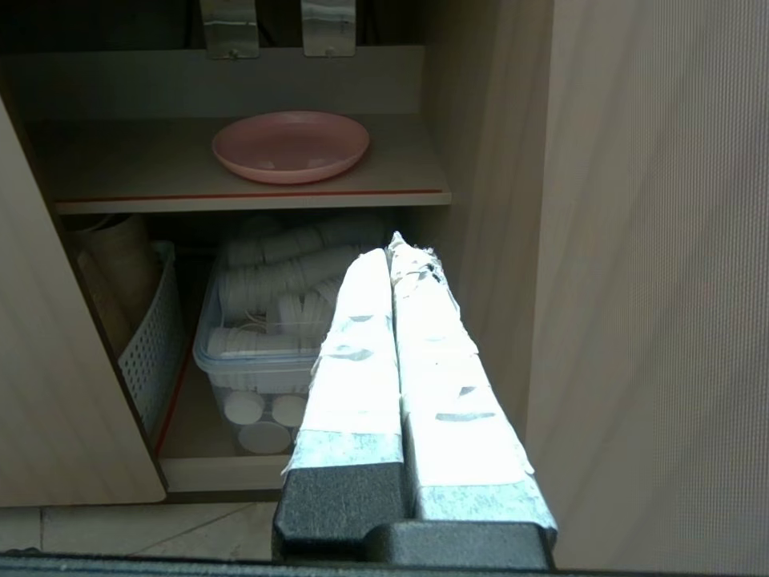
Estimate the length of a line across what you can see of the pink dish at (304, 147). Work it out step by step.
True size ≈ 19.5 cm
Edge pixels: (212, 147), (367, 147)
Apparent size = 367 - 212 = 155 px
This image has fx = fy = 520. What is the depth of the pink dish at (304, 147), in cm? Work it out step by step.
Depth = focal length * true size / apparent size = 520 * 19.5 / 155 = 65.4 cm
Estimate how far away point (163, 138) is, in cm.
73.8
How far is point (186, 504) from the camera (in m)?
0.828
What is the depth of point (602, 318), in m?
0.305
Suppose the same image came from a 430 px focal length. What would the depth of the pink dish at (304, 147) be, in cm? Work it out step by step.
Depth = focal length * true size / apparent size = 430 * 19.5 / 155 = 54.1 cm
